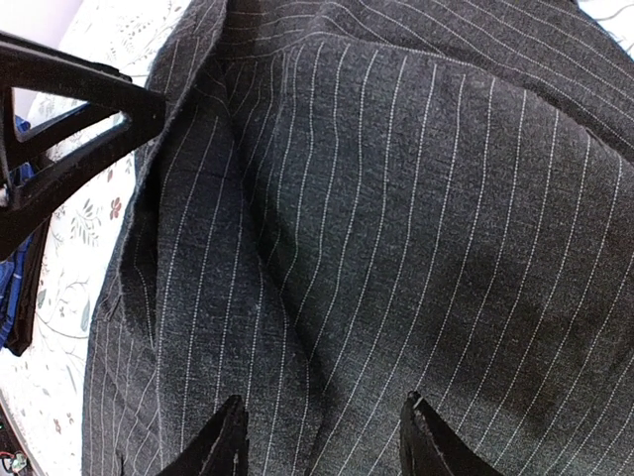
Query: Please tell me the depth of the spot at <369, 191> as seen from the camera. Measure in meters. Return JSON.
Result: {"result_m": 0.127}
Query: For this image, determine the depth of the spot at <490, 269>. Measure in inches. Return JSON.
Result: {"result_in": 4.2}
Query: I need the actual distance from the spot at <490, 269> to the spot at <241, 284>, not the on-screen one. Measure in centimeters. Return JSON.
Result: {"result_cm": 9.1}
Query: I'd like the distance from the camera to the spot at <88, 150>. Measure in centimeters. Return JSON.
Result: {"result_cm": 9.3}
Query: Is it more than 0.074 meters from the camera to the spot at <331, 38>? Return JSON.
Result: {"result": true}
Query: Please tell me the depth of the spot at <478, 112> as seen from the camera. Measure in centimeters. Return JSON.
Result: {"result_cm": 10.0}
